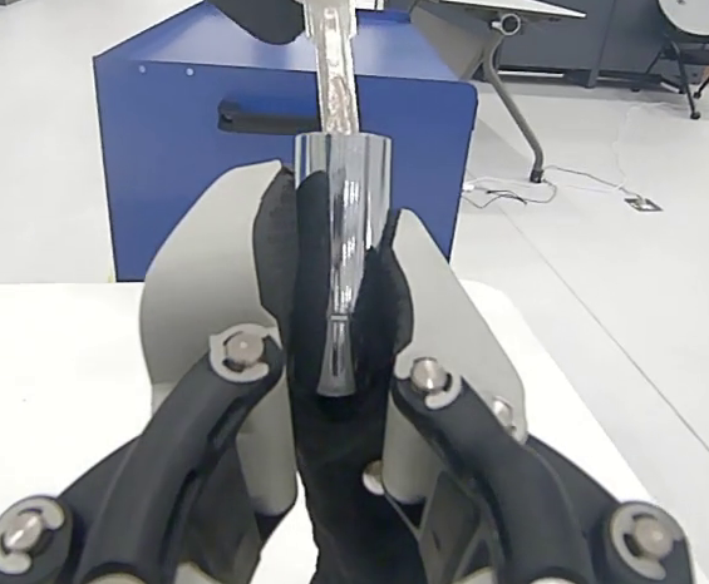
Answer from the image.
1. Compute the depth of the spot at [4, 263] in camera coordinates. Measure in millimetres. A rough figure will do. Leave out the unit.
1746
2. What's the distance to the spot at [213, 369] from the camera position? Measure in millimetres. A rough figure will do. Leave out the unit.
81
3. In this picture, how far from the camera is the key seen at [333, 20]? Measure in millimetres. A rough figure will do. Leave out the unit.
125
